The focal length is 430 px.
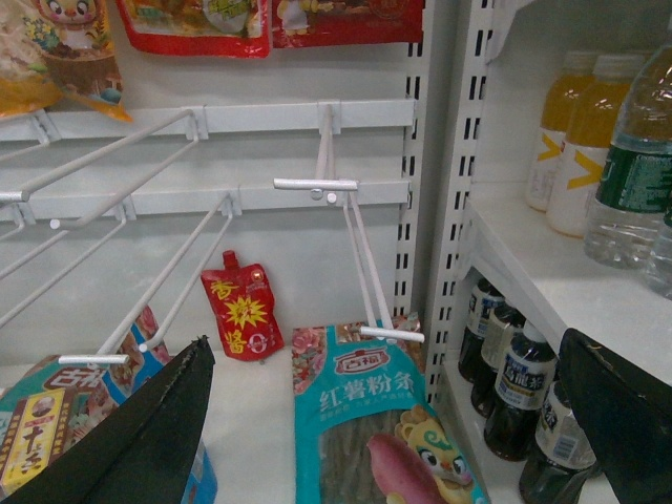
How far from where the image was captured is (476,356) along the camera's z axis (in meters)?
0.66

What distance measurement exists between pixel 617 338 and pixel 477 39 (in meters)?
0.36

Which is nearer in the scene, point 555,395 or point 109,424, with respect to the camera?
point 109,424

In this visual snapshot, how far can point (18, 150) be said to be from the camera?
497mm

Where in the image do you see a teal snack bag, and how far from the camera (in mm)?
(383, 431), 485 mm

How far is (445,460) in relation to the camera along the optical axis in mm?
461

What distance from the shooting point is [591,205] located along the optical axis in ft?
1.39

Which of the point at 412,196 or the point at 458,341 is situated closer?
the point at 412,196

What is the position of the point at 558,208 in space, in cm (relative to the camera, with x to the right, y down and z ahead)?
(24.2, -6.5, 47.7)

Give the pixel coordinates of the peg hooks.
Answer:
(316,186)

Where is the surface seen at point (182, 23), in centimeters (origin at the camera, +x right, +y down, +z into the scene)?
(-16.1, -24.0, 41.4)

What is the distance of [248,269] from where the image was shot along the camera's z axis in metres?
0.61

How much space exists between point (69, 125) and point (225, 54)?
0.20 meters

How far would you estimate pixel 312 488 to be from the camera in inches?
17.87

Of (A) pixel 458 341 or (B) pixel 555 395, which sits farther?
(A) pixel 458 341

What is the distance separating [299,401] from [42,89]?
461mm

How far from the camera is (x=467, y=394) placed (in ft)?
2.22

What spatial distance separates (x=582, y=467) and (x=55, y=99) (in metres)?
0.68

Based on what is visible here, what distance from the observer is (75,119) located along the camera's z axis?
46.7cm
